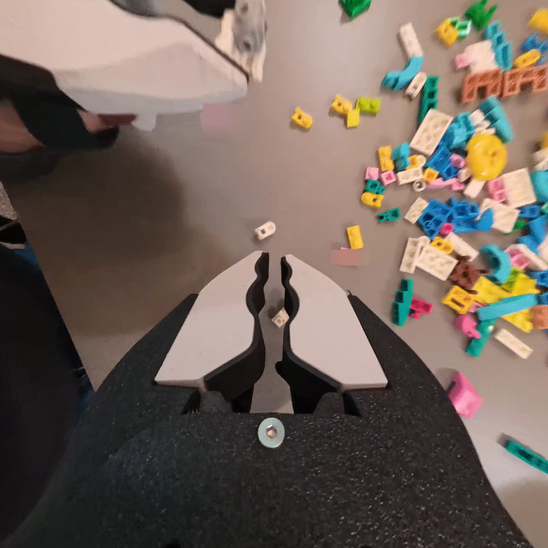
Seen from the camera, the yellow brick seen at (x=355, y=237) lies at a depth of 16cm.
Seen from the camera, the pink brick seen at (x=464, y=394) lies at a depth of 16cm.
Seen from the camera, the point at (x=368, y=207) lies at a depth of 16cm.
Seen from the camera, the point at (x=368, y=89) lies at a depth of 16cm.
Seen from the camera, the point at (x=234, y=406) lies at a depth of 17cm.
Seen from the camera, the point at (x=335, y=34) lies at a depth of 16cm.
